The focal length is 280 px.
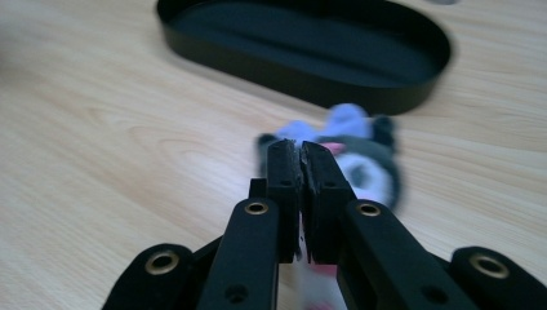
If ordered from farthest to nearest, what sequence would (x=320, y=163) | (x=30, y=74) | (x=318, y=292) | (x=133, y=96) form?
(x=30, y=74), (x=133, y=96), (x=318, y=292), (x=320, y=163)

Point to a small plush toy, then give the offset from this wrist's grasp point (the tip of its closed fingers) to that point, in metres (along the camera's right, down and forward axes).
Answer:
(361,160), offset (0.031, -0.004, 0.014)

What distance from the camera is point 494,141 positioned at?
8.24 inches

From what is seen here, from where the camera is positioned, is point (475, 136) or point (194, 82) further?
point (194, 82)

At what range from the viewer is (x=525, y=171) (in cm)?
19.2

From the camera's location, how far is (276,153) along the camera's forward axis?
10.6cm

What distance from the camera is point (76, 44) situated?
297 mm

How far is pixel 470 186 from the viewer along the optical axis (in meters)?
0.184

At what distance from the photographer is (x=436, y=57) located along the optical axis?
26.5 cm

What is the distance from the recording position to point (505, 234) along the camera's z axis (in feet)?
0.537

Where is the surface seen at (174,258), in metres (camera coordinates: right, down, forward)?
(-0.021, 0.022, 0.059)

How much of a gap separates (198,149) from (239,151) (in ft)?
0.099

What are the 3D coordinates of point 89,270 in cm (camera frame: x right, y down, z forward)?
(-9.8, 6.2, 14.9)

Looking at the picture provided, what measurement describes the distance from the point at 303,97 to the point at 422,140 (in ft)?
0.318

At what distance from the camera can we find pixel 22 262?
0.152 m

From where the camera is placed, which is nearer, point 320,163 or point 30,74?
point 320,163

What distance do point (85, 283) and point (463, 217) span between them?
21.8cm

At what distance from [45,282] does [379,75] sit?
28.3 centimetres
